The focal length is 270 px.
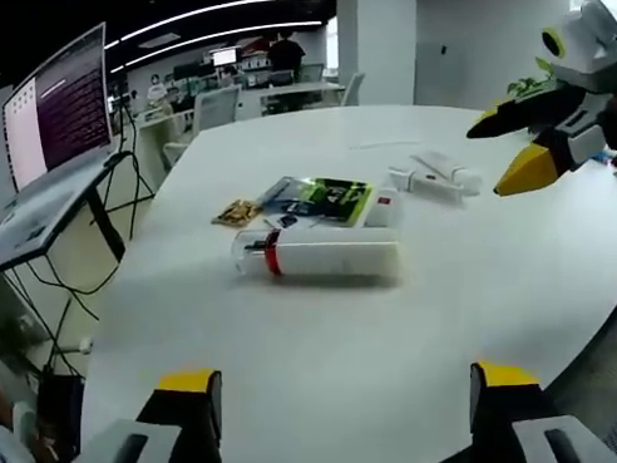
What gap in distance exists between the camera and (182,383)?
81mm

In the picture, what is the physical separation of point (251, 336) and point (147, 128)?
265.4 centimetres

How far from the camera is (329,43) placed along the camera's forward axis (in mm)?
4720

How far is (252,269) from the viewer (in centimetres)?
27.7

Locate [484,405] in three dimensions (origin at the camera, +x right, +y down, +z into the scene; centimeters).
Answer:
(5.6, 5.8, 5.9)

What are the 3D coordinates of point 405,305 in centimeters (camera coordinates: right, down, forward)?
(8.8, 6.7, 22.5)

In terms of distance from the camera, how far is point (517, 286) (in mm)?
216

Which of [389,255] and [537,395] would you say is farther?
[389,255]

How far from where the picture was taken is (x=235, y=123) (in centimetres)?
101.1

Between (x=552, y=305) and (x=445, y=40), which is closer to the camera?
(x=552, y=305)

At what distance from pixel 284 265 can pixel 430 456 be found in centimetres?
21.0

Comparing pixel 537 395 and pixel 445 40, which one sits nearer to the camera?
pixel 537 395

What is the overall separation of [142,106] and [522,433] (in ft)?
21.33

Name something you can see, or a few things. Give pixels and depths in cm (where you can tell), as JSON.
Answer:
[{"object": "monitor", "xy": [58, 122]}, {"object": "small white tube", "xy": [378, 211], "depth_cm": 30.5}, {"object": "small brown sachet", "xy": [236, 212], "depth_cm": 39.2}, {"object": "large white bottle", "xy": [315, 255], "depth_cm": 25.0}, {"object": "plant", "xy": [522, 87], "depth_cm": 71.7}, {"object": "green packet", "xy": [321, 201], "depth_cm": 38.4}]

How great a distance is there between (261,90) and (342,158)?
251.7cm

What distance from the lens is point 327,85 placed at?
2.53 metres

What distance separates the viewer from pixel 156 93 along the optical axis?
4.48m

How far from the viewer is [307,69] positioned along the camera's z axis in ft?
11.17
